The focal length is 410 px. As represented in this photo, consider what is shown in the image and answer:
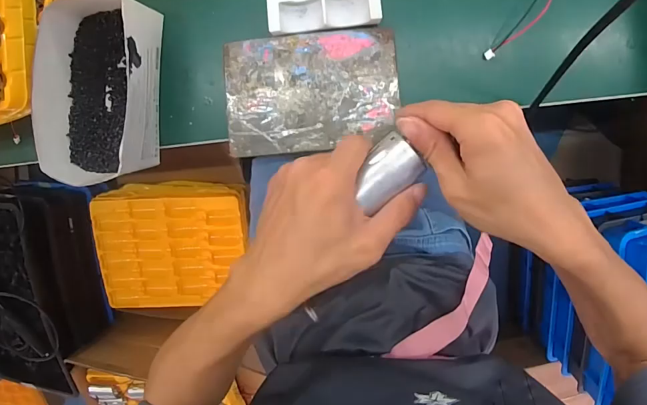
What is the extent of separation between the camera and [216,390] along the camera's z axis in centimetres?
31.2

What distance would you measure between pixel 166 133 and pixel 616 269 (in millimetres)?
381

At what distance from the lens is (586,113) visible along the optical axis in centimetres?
101.0

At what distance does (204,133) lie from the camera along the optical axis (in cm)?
35.5

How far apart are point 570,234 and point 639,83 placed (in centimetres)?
26.2

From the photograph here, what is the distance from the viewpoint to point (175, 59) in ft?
1.123

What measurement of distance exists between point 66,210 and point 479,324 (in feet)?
2.570

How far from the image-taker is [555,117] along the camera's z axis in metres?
1.098

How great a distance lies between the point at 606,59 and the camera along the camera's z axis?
32.5cm

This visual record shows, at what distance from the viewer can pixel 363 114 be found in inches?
13.11

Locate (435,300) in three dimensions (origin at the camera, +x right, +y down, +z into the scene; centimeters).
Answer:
(12.3, 11.6, 45.1)

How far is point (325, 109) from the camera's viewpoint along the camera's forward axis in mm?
334

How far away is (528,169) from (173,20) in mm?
321

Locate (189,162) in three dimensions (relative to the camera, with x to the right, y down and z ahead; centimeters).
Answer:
(-31.8, -8.2, 93.4)

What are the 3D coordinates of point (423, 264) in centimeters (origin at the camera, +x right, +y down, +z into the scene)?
(11.2, 7.4, 46.0)

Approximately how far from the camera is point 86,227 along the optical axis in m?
0.814
